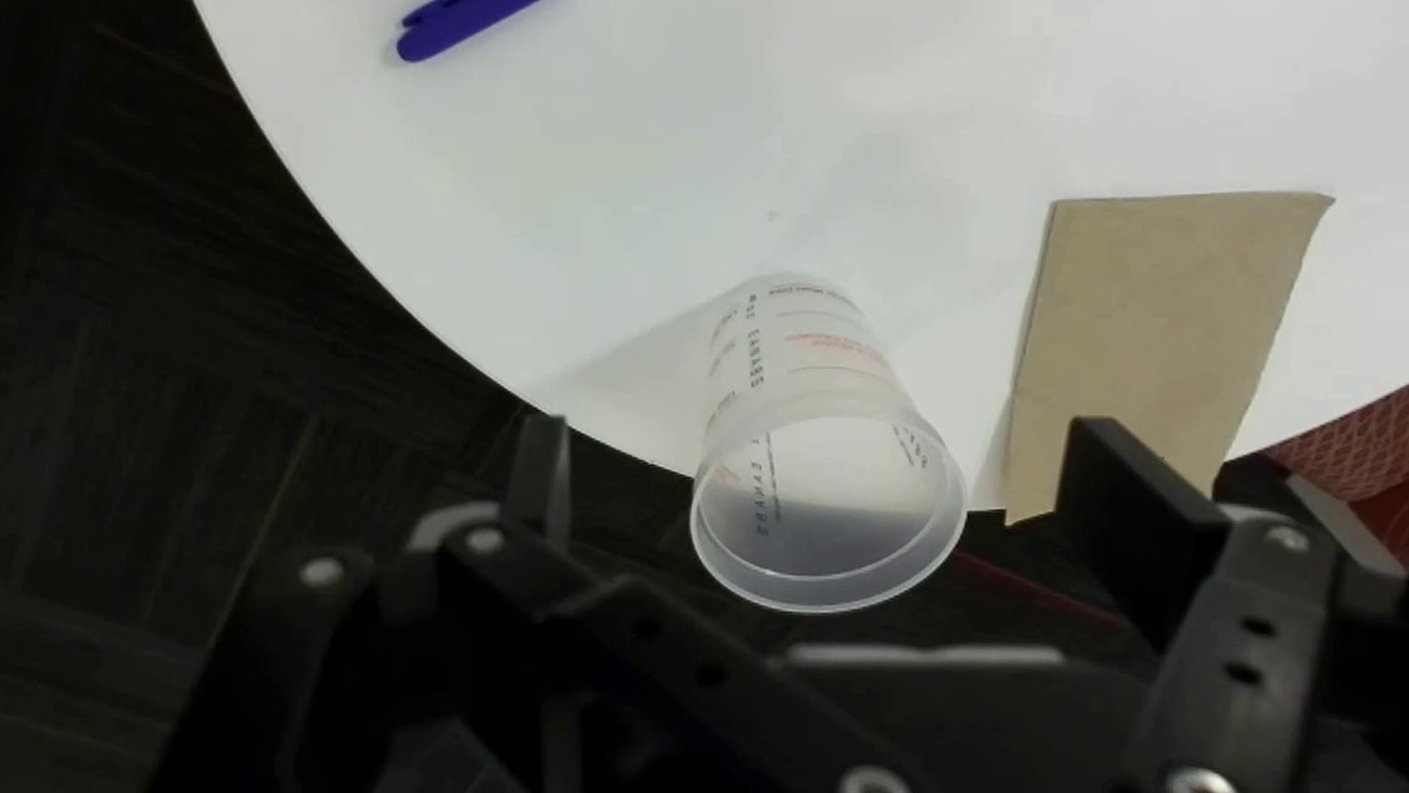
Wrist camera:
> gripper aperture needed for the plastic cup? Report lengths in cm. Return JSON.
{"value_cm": 8.2}
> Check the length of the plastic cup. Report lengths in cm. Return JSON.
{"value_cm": 11.8}
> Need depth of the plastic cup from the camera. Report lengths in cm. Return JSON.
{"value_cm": 35.5}
